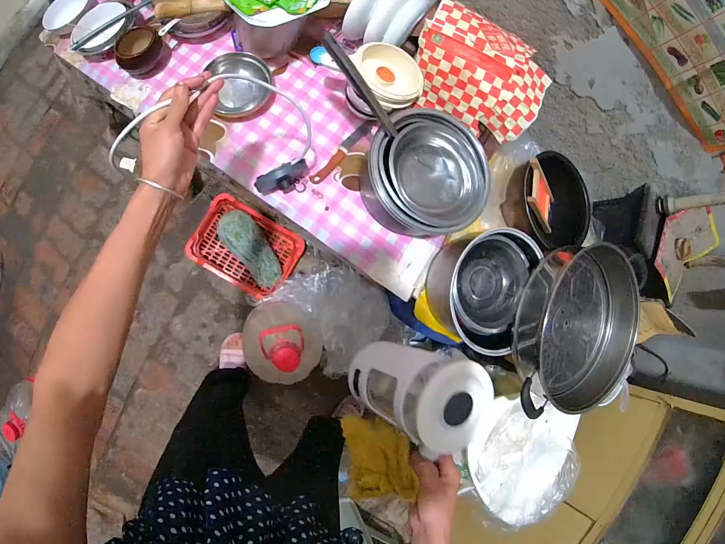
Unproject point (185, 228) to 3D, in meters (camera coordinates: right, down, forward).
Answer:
(-0.619, -0.156, 1.110)

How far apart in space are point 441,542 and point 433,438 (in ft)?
0.491

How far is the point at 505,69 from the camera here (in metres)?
0.538

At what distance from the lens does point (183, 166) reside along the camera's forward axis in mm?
317

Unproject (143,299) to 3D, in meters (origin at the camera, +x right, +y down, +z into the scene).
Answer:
(-0.789, 0.095, 1.081)

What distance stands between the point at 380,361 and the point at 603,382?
652mm

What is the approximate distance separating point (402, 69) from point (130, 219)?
1.823ft

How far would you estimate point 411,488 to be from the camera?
33.8 centimetres

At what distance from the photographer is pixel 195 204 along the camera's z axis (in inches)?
43.42

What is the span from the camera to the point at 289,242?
1.106 metres

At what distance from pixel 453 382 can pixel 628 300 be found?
24.20 inches

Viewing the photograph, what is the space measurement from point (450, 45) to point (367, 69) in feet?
0.549

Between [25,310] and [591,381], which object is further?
[25,310]

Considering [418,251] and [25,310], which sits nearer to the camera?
[418,251]

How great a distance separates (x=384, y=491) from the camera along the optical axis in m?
0.343

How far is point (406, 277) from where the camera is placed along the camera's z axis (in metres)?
0.719

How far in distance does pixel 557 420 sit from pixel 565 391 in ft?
0.583

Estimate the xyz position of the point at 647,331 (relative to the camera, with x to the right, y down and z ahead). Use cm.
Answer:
(78.8, 15.7, 71.1)

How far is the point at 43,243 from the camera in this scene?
2.960 feet

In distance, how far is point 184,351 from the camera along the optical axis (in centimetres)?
110.6
